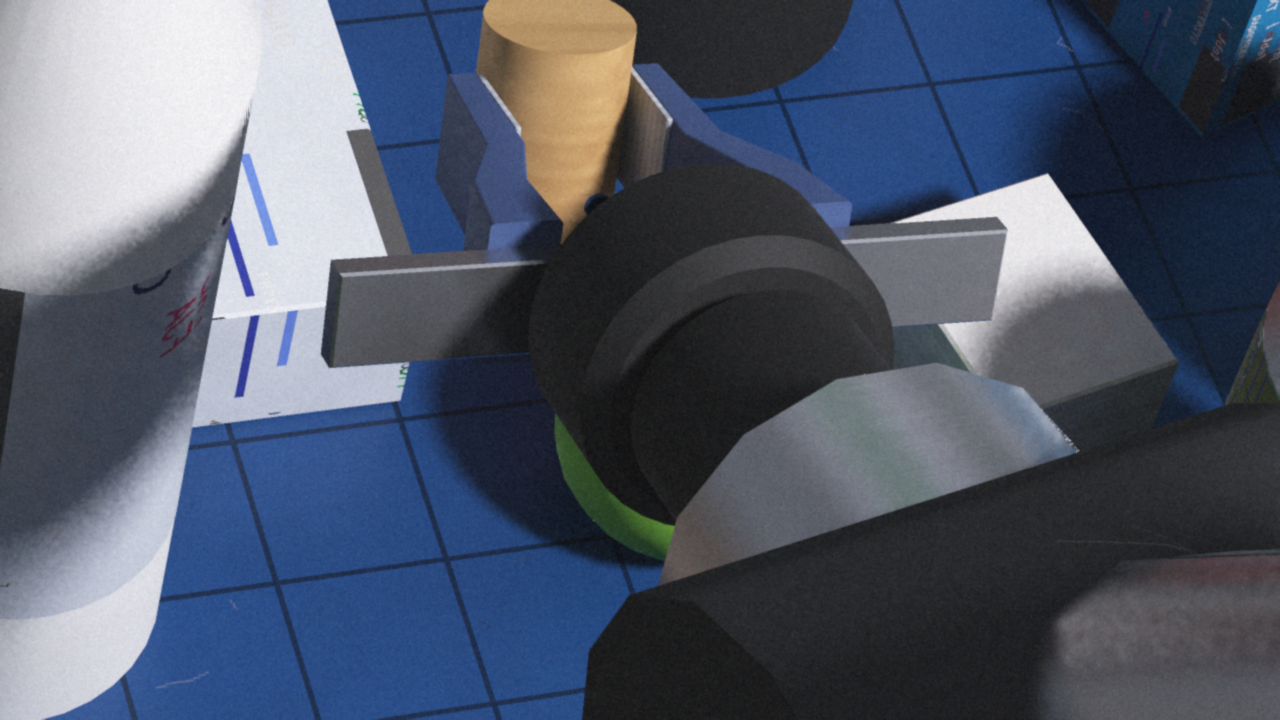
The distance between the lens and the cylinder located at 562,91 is 38 in.
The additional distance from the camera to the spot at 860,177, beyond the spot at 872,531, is 19 in.
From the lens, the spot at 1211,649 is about 29 in away.
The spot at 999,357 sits 48 in from the camera.
